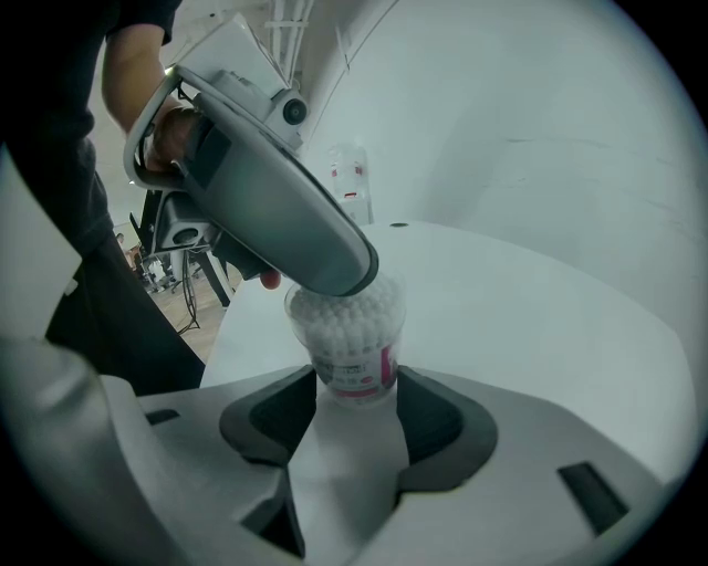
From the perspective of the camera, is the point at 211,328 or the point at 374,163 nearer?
the point at 374,163

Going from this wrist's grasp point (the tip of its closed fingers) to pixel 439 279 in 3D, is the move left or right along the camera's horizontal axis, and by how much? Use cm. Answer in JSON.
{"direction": "right", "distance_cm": 13.1}

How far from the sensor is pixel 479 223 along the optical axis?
56.9 cm

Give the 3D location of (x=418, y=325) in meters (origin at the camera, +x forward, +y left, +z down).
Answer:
(0.160, -0.064, 0.044)

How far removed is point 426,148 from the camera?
0.662 m

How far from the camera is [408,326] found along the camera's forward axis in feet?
0.527

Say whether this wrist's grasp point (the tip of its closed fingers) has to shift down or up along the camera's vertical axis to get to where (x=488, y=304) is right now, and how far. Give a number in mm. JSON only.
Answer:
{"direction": "up", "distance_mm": 27}

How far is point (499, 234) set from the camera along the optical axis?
0.502 meters

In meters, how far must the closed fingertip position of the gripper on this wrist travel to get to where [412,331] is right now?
0.079

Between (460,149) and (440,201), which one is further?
(440,201)

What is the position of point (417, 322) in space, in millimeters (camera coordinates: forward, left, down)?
(164, -64, 41)

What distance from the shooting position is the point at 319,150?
2334mm

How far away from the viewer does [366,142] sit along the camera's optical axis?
3.611 ft

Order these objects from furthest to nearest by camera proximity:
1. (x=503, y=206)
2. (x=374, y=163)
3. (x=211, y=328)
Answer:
(x=211, y=328), (x=374, y=163), (x=503, y=206)

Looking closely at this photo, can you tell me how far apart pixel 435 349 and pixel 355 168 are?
1529 mm

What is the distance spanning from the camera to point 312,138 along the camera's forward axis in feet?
8.092

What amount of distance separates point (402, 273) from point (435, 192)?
0.720 metres

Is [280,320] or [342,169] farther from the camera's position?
[342,169]

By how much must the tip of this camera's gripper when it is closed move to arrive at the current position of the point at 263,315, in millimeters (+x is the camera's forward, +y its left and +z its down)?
(87, 109, -11)

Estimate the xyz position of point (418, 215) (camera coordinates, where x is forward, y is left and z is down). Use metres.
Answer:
(0.894, -0.366, -0.392)

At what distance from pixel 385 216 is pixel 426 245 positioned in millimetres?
983

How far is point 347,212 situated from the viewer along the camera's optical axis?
1.373m

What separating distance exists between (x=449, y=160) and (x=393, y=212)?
56.5 cm

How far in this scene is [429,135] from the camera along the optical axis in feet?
1.994

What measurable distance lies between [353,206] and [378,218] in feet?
0.809

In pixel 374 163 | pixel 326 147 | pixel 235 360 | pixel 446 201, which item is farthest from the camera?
pixel 326 147
